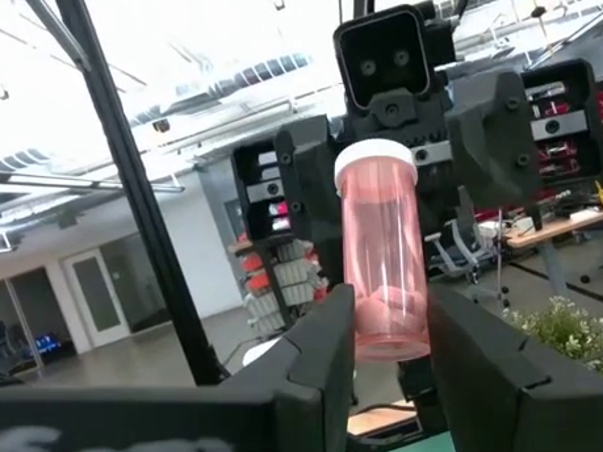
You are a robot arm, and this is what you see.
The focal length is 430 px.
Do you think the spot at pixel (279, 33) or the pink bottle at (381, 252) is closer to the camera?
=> The nearer one is the pink bottle at (381, 252).
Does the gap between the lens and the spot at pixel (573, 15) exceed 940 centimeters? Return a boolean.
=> false
